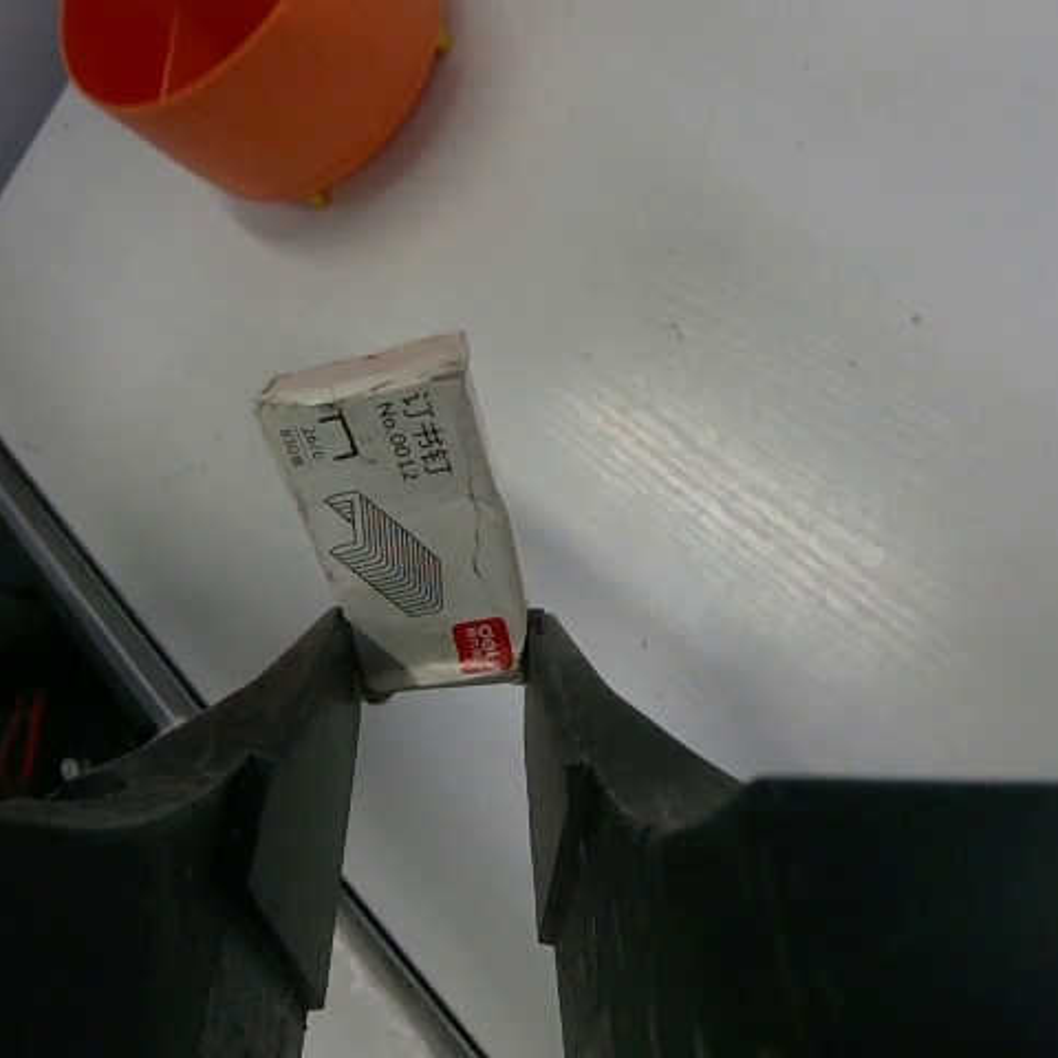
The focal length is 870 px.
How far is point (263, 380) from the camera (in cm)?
40.0
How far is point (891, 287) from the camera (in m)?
0.279
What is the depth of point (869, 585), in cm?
26.5
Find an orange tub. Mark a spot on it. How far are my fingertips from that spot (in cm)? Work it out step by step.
Where the fingertips would meet: at (441, 634), depth ≈ 14.9 cm
Orange tub: at (272, 98), depth ≈ 32.5 cm
Ahead = object depth − fingertip depth = 32.5 − 14.9 = 17.6 cm
Right of the fingertips ≈ -7.1 cm
Down from the fingertips ≈ -18.0 cm
Straight-line distance = √(ahead² + right² + down²) = √(17.6² + (-7.1)² + (-18.0)²) = 26.2 cm
